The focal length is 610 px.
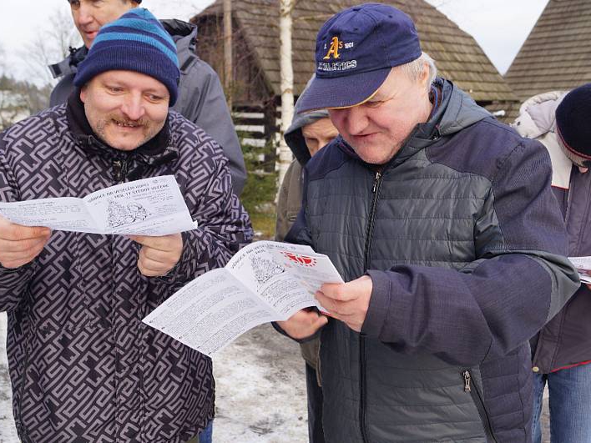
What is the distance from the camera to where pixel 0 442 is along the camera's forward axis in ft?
11.4

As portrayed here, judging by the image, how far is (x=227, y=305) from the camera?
1.61 meters

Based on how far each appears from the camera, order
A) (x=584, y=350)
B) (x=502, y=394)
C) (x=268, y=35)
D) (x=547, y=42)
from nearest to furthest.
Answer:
(x=502, y=394) < (x=584, y=350) < (x=268, y=35) < (x=547, y=42)

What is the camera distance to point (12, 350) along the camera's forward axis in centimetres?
187

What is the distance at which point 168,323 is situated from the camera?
1564 millimetres

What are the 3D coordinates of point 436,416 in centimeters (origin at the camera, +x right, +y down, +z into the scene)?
(37, 50, 157)

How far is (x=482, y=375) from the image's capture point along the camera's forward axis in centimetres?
156

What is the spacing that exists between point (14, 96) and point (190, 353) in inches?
1678

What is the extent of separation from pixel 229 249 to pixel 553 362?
1.53 m

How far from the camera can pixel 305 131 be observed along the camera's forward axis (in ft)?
8.70

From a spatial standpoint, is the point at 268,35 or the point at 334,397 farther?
the point at 268,35

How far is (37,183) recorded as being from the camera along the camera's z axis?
69.4 inches

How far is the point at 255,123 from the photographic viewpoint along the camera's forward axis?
42.6ft

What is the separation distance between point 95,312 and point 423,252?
0.97 meters

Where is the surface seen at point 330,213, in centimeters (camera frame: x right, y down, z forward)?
(10, -2, 179)

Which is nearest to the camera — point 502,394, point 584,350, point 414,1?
point 502,394

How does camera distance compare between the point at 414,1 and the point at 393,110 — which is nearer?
the point at 393,110

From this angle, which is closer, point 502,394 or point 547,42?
point 502,394

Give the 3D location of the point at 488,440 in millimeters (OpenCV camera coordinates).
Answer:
(501, 567, 1580)

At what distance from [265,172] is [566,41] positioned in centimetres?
1291

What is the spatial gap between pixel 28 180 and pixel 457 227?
3.95 ft

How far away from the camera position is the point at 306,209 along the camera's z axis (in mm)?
1934

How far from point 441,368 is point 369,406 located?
0.75 feet
